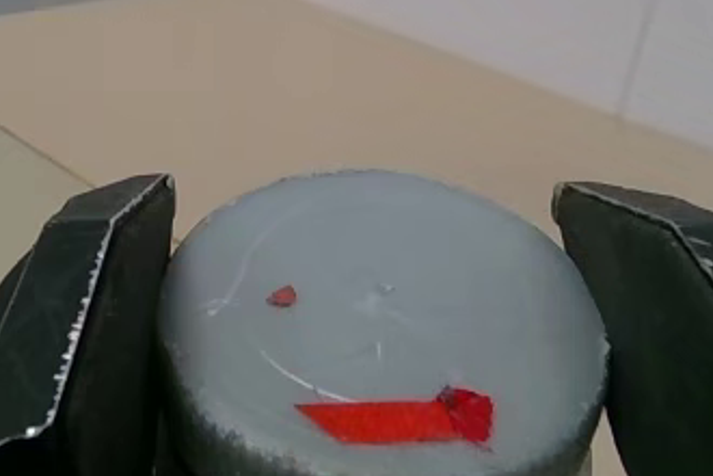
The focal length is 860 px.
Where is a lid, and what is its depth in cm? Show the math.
Position in the image: (385, 347)
Edge pixels: (167, 363), (603, 363)
Apparent size = 603 - 167 = 436 px
Actual size ≈ 4.0 cm
Distance = focal length * actual size / apparent size = 860 * 4.0 / 436 = 7.9 cm
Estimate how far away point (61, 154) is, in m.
0.498
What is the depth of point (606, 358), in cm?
8.1
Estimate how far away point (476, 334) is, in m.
0.080
